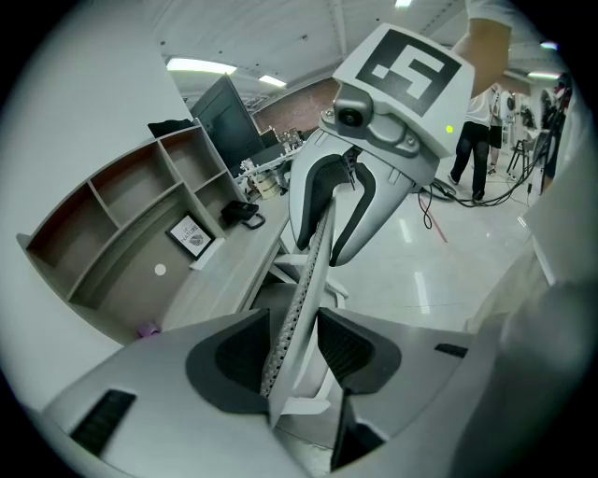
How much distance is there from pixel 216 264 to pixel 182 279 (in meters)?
0.221

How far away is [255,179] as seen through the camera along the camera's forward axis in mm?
3032

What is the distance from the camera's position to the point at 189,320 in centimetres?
34.7

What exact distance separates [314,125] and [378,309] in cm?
570.4

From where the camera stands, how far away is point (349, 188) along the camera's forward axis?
6.728 feet

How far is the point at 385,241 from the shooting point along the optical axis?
1079mm

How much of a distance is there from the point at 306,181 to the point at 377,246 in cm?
118.0

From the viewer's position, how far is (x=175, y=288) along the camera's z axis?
50.4cm

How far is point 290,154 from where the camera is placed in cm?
229.1

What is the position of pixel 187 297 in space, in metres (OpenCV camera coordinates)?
(-0.415, 0.219, 0.440)

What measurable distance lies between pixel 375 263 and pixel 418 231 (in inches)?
21.00

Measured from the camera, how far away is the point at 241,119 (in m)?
0.811

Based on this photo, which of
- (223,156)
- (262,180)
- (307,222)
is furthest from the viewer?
(262,180)

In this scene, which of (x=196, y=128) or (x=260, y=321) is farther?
(x=196, y=128)

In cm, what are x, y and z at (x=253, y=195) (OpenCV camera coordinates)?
(-120.0, -128.8, 382.7)

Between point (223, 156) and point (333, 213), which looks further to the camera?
point (223, 156)

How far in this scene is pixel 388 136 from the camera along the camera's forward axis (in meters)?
0.074

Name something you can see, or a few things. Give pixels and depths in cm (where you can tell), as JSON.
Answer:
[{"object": "desk", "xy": [223, 271], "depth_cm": 47.4}, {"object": "chair", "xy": [309, 406]}]
